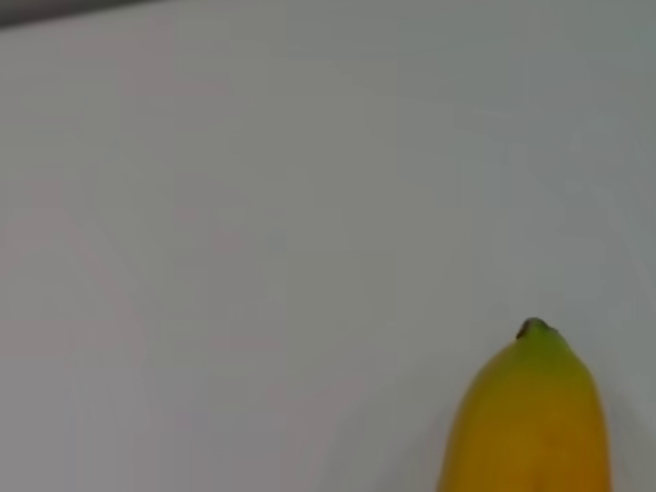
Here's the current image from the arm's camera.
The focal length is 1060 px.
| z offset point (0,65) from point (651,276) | 10.4 centimeters |
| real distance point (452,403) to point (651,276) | 7.1 centimeters |
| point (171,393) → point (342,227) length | 7.8 centimeters |
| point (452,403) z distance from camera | 27.8 centimeters |
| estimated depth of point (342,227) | 33.1 centimeters |
